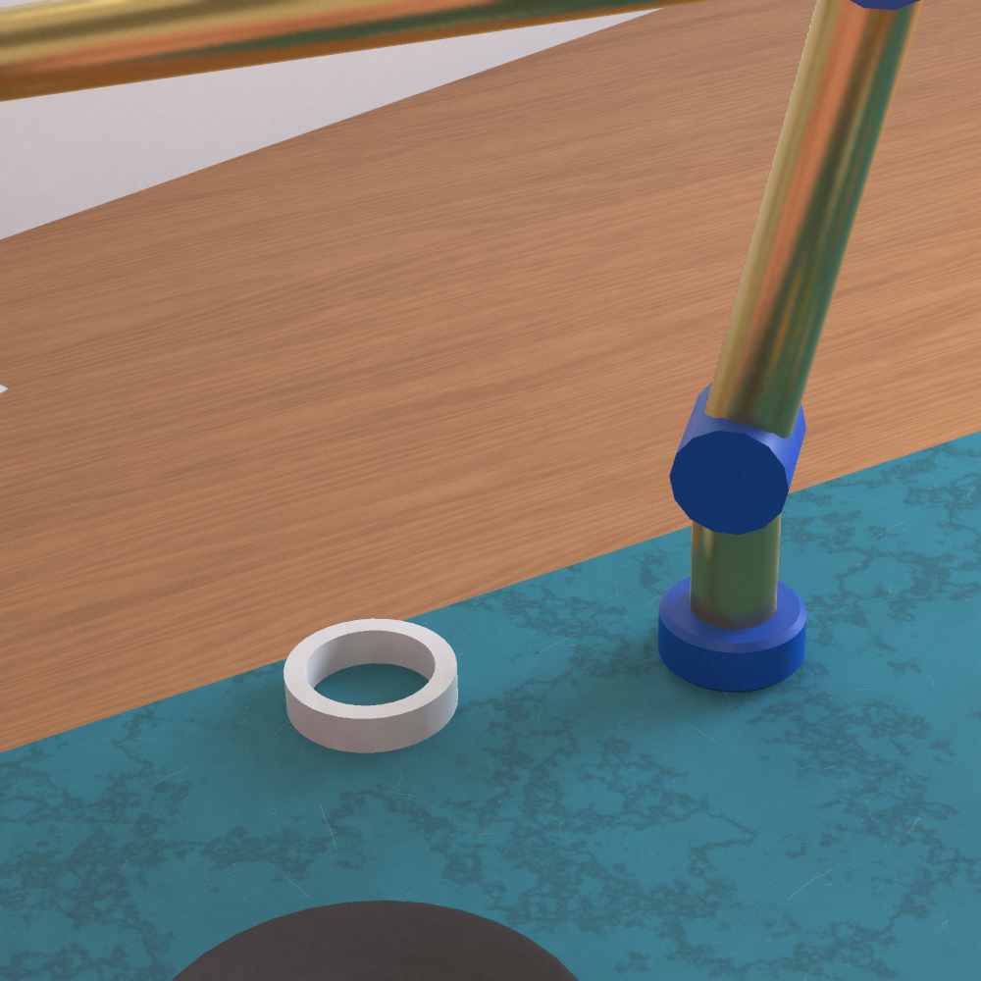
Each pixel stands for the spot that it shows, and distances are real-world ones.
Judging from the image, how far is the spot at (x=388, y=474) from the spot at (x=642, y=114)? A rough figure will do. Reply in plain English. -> Looks like 1.3 m.
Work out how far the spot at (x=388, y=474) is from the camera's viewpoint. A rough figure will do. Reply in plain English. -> Depth: 2.7 m.
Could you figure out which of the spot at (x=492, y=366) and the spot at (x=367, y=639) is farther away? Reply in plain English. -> Probably the spot at (x=492, y=366).
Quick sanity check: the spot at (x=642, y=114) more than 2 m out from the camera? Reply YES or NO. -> YES
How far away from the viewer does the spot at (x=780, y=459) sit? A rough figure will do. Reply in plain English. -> I'd say 1.2 m.
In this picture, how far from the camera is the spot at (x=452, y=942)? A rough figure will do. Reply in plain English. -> Looks like 1.1 m.
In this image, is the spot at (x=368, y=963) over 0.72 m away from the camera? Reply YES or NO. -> YES
